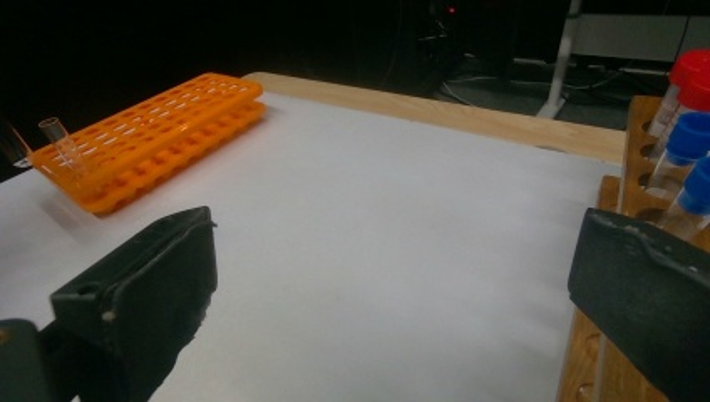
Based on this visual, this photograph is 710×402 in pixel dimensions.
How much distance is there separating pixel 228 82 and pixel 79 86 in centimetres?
60.0

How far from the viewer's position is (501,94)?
1.779 meters

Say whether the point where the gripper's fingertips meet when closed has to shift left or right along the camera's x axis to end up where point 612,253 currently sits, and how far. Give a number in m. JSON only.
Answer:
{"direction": "right", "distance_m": 0.044}

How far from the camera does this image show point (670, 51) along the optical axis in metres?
1.268

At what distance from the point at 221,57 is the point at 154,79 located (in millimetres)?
316

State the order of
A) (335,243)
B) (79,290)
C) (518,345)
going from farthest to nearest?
(335,243), (518,345), (79,290)

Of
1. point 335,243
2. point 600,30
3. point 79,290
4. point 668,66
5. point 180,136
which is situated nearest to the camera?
point 79,290

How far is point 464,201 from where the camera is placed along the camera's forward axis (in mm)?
317

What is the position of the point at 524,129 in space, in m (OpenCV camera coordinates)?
(0.202, -0.085, 0.427)

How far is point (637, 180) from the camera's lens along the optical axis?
0.186m

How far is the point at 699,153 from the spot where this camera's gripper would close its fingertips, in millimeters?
146

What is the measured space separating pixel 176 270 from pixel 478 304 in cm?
21.4

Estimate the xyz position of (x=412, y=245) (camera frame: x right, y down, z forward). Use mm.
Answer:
(47, 35, 287)

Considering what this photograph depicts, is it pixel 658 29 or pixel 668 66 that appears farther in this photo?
pixel 668 66

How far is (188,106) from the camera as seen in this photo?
17.26 inches

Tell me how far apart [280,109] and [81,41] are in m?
0.657

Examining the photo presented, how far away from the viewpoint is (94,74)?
34.22 inches

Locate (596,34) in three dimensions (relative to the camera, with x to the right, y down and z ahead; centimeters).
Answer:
(91.8, -63.1, 135.9)

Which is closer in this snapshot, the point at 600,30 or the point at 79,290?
the point at 79,290

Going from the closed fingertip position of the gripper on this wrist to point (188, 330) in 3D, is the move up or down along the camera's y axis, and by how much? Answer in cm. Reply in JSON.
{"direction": "down", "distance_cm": 1.9}

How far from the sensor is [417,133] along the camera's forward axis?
1.354 feet

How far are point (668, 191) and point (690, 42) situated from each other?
5.032 feet

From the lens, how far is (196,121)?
1.332 ft

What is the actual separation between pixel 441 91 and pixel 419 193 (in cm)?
169.5

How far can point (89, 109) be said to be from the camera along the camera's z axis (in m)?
0.874

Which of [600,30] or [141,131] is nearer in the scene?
[141,131]

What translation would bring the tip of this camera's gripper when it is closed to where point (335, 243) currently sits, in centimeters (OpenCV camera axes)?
(-2.4, 2.7, 18.8)
